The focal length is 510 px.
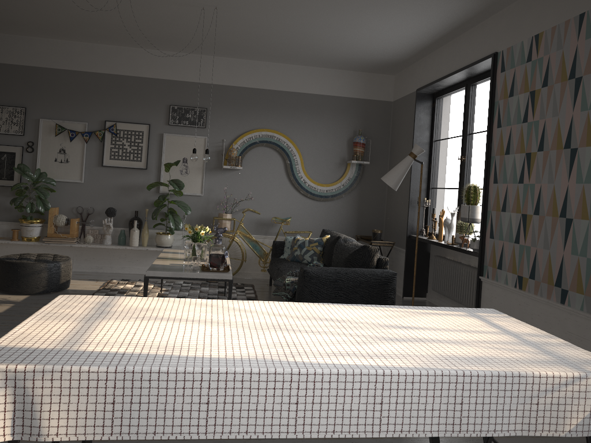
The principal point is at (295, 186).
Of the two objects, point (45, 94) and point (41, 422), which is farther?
point (45, 94)

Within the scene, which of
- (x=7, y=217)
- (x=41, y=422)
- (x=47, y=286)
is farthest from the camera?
(x=7, y=217)

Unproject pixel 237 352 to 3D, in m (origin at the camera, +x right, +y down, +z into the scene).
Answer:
(-0.17, 0.48, 1.47)

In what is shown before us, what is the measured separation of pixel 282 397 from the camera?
135cm

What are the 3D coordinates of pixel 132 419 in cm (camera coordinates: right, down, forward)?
(-41, 59, 129)

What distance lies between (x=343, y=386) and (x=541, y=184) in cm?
308

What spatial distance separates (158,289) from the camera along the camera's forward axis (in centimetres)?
579

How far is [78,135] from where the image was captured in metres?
6.67

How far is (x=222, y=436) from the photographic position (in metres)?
1.33

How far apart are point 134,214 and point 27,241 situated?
130 centimetres

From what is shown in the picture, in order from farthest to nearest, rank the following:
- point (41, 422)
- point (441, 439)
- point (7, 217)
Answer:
point (7, 217) > point (441, 439) > point (41, 422)

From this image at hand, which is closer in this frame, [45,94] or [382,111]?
[45,94]

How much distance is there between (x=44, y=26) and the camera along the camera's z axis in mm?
6100

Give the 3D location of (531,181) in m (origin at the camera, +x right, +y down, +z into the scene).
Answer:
(1.84, -0.04, 3.98)

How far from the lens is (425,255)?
252 inches

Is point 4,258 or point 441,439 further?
point 4,258

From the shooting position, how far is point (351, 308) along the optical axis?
2.12 metres

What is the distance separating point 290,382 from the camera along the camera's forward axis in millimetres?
1353

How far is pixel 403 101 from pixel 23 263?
16.3ft

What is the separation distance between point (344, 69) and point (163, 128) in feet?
8.65

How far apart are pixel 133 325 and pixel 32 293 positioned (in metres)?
4.17

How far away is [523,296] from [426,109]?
3035 millimetres

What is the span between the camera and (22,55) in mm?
6583
